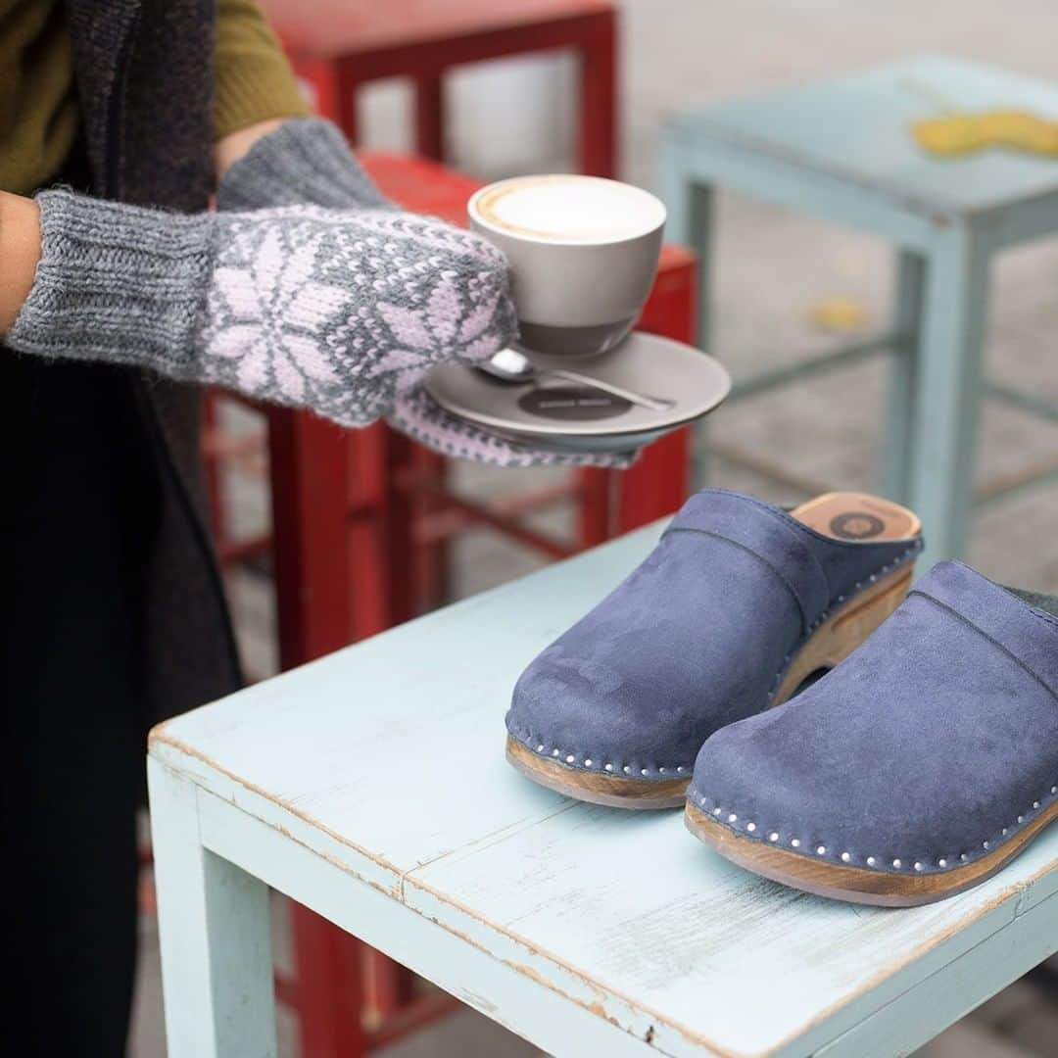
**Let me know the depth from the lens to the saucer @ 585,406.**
Approx. 141.3 cm.

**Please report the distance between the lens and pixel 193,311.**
Approx. 132.3 cm.

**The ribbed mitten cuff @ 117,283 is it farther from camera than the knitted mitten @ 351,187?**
No.

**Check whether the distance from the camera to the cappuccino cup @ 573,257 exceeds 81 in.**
No.

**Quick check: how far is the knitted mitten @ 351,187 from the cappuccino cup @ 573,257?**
Approx. 21.7 cm.

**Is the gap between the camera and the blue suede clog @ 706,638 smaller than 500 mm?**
No.

